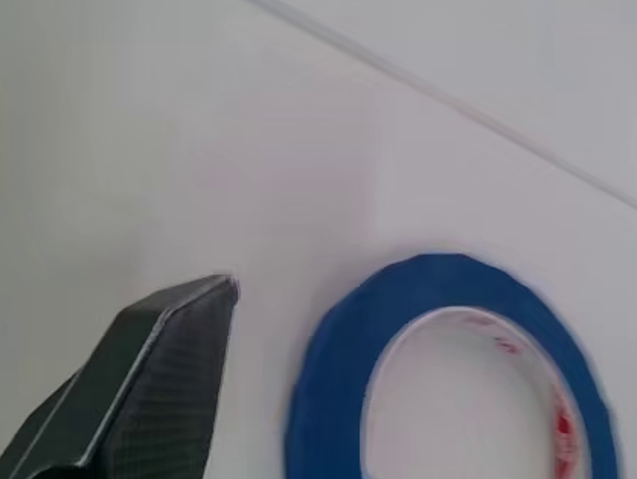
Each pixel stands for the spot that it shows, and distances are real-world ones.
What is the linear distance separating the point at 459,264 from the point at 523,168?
0.08m

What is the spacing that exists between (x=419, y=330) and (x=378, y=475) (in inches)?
1.76

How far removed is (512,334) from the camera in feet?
0.64

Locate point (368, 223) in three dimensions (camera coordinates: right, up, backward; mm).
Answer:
(16, 5, -191)

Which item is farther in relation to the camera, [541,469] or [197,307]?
[541,469]

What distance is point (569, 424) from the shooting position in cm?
19.5

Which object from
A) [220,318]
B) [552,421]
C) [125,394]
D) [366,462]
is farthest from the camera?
[552,421]

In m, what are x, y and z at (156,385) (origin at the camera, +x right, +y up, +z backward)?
(-0.018, -0.017, -0.069)

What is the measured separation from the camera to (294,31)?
0.667 feet

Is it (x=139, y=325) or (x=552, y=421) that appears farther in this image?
(x=552, y=421)

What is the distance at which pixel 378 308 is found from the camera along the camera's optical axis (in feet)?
0.55

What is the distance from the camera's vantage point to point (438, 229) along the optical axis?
207 mm

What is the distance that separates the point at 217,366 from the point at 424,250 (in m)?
0.12

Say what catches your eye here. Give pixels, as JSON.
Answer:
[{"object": "blue tape roll", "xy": [456, 437]}]

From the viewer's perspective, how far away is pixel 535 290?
20.4 cm

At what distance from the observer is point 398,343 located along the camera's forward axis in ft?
0.55

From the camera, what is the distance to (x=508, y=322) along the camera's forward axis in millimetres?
194

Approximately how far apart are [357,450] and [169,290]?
79 mm
